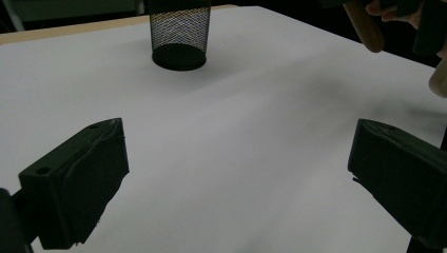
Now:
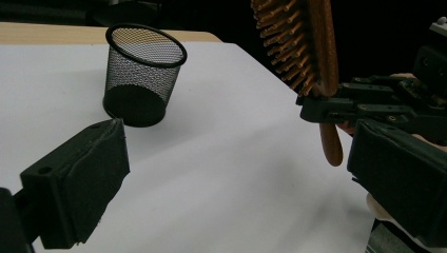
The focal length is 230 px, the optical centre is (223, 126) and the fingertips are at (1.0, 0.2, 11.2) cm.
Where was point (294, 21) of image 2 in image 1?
out of view
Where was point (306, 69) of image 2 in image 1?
out of view
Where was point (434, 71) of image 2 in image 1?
out of view
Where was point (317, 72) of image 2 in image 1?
out of view
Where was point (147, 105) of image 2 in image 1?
[188, 54]
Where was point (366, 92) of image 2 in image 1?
out of view
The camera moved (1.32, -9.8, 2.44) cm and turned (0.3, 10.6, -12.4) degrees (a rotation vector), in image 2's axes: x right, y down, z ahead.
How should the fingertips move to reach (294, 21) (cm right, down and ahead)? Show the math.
Match in image 1: out of view, so can't triangulate
Depth ≈ 14.2 cm
Right of the camera = (x − centre x) × depth / focal length = (294 − 223) × 14.2 / 230 = 4.4 cm
Down from the camera = (y − centre y) × depth / focal length = (21 − 126) × 14.2 / 230 = -6.5 cm
Offset = (right, down, depth) − fingertips = (4.4, -6.5, 14.2) − (1.0, 0.2, 11.2) = (3.4, -6.7, 3.0) cm
Would the fingertips close on that exact spot? no
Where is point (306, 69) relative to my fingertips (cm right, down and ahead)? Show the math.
Match in image 1: out of view, so can't triangulate
Depth ≈ 15.8 cm
Right of the camera = (x − centre x) × depth / focal length = (306 − 223) × 15.8 / 230 = 5.7 cm
Down from the camera = (y − centre y) × depth / focal length = (69 − 126) × 15.8 / 230 = -3.9 cm
Offset = (right, down, depth) − fingertips = (5.7, -3.9, 15.8) − (1.0, 0.2, 11.2) = (4.7, -4.1, 4.6) cm
Would the fingertips close on that exact spot? no
